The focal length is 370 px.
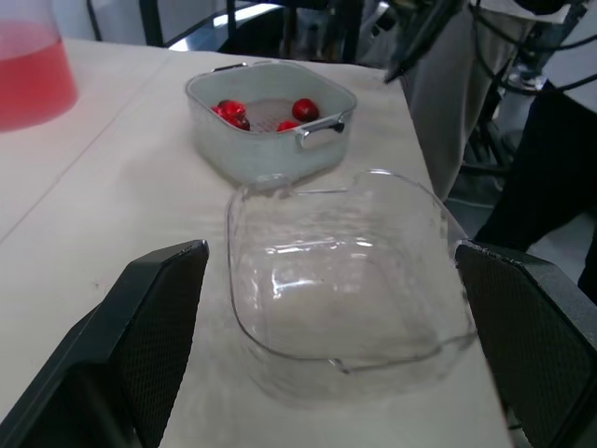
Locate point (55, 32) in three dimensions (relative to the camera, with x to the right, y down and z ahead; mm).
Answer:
(-306, -242, 452)

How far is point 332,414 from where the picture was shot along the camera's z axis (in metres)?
0.219

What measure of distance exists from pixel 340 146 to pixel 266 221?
0.437 ft

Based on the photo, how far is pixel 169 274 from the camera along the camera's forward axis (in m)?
0.074

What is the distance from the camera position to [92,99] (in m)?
0.502

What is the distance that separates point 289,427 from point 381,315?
106mm

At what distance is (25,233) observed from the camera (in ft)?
1.027

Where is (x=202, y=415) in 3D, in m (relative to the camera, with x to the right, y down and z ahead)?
(-0.057, 0.111, 0.213)

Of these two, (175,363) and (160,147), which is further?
(160,147)

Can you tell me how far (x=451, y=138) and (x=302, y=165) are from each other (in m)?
0.830

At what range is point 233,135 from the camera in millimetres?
329

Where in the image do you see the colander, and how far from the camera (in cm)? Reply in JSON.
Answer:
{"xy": [270, 112], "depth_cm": 44.9}

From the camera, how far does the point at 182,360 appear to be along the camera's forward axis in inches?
3.11

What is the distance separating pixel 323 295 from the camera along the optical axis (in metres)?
0.286

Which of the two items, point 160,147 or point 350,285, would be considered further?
point 160,147

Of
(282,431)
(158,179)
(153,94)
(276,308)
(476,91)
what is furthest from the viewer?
(476,91)

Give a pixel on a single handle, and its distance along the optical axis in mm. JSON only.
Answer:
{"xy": [322, 126], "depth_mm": 362}

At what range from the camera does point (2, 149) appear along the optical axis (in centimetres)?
40.6

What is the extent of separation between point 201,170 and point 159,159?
0.054 m
